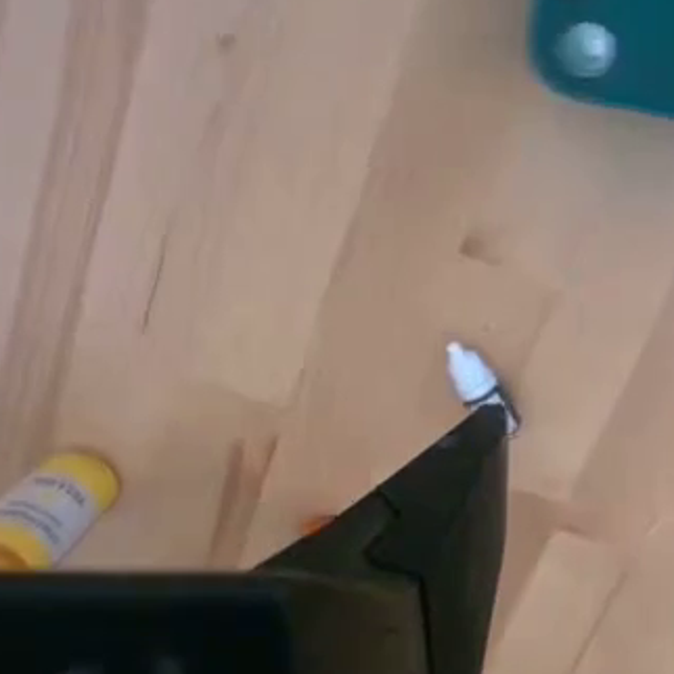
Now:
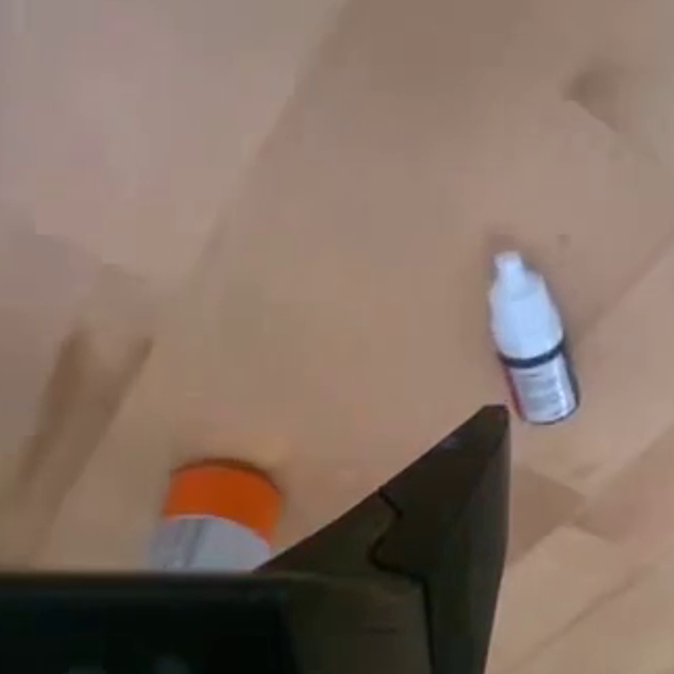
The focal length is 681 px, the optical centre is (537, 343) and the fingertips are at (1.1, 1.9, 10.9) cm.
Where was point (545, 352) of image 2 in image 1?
[485, 393]
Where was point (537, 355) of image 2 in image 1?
[481, 396]
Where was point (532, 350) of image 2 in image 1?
[478, 394]
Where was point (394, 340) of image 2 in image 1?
[405, 408]
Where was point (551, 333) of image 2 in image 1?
[489, 383]
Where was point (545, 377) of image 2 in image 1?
[499, 404]
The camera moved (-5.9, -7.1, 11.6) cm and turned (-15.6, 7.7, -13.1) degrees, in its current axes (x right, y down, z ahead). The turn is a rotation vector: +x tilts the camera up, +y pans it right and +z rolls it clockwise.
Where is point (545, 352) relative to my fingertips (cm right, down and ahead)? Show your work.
Match in image 1: (485, 393)
Lens distortion: small
Without the rotation = (485, 393) rotated by (15.6, -7.7, 13.1) degrees = (401, 182)
Parallax in y = 182 - 352 = -170 px
Pixels from centre = 182 - 343 = -161 px
Depth = (focal length × move down - pixels from centre × move ahead) / parallax = (681 × (-7.1) - (-161) × 11.6) / (-170) = (-4835.1 - (-1867.6)) / (-170) = -2967.5 / (-170) = 17.5 cm
Right of the camera = (x - centre x) × depth / focal length = (545 - 537) × 17.5 / 681 = 0.2 cm
Down from the camera = (y - centre y) × depth / focal length = (352 - 343) × 17.5 / 681 = 0.2 cm
Offset = (right, down, depth) - fingertips = (0.2, 0.2, 17.5) - (1.1, 1.9, 10.9) = (-0.9, -1.7, 6.6) cm
Would closing now pinch that exact spot? no
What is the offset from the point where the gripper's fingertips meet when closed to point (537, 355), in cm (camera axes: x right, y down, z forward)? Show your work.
Match in image 1: (481, 396)
Lens distortion: small
Without the rotation = (481, 396) rotated by (15.6, -7.7, 13.1) degrees = (396, 184)
Parallax in y = 184 - 355 = -171 px
Pixels from centre = 184 - 343 = -159 px
Depth = (focal length × move down - pixels from centre × move ahead) / parallax = (681 × (-7.1) - (-159) × 11.6) / (-171) = (-4835.1 - (-1844.4)) / (-171) = -2990.7 / (-171) = 17.5 cm
Right of the camera = (x - centre x) × depth / focal length = (537 - 537) × 17.5 / 681 = 0.0 cm
Down from the camera = (y - centre y) × depth / focal length = (355 - 343) × 17.5 / 681 = 0.3 cm
Offset = (right, down, depth) - fingertips = (0.0, 0.3, 17.5) - (1.1, 1.9, 10.9) = (-1.1, -1.6, 6.6) cm
Would closing now pinch that exact spot? no
